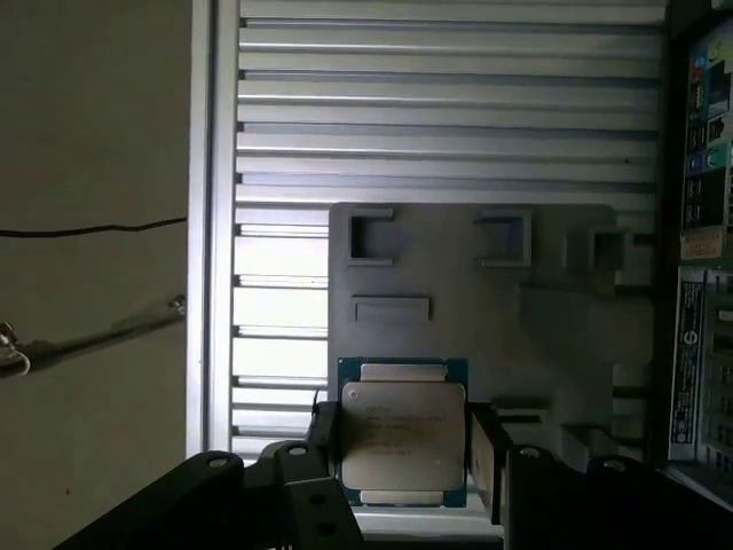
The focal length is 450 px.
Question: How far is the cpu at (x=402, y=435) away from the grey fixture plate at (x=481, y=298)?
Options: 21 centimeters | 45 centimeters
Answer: 21 centimeters

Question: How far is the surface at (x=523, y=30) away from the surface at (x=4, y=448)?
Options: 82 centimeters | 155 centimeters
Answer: 155 centimeters

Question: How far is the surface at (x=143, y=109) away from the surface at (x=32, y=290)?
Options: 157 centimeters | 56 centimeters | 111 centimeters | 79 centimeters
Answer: 56 centimeters

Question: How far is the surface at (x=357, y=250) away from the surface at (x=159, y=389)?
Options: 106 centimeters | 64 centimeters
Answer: 106 centimeters

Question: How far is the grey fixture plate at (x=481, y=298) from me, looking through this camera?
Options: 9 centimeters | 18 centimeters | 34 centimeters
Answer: 34 centimeters

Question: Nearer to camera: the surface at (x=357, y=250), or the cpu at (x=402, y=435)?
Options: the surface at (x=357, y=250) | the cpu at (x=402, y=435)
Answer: the cpu at (x=402, y=435)

